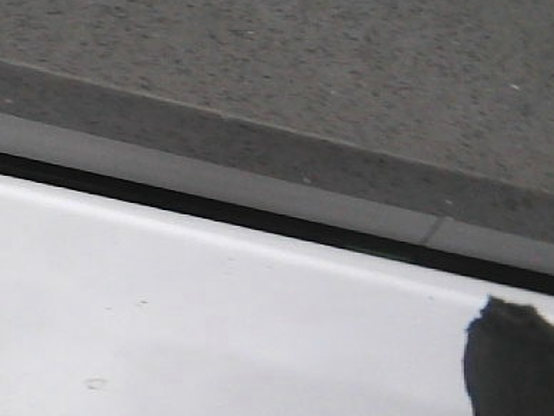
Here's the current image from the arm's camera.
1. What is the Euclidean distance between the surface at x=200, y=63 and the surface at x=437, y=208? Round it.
16 centimetres
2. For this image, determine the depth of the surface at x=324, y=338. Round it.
41 centimetres
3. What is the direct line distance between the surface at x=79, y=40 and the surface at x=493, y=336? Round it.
32 centimetres
